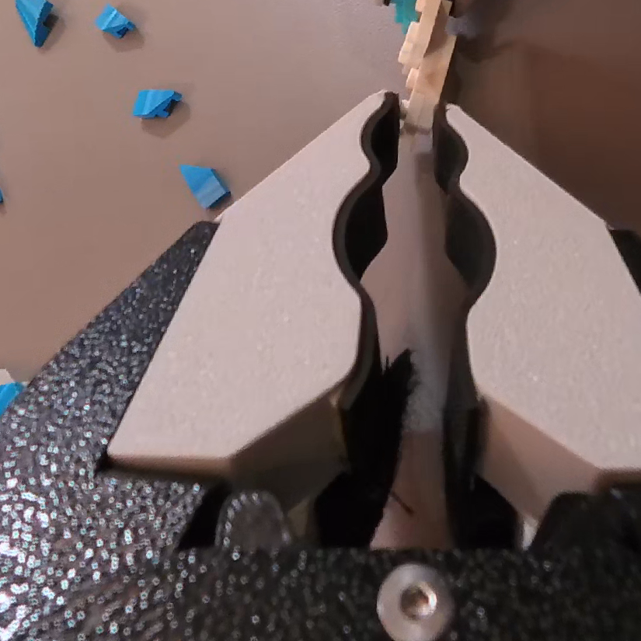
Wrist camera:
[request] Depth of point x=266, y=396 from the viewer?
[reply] ~3.0 inches
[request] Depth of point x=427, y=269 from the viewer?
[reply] ~5.8 inches
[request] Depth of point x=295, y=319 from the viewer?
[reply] ~3.3 inches
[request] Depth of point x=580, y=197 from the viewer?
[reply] ~5.2 inches
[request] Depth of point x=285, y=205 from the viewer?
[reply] ~3.9 inches
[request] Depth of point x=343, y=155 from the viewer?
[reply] ~4.2 inches
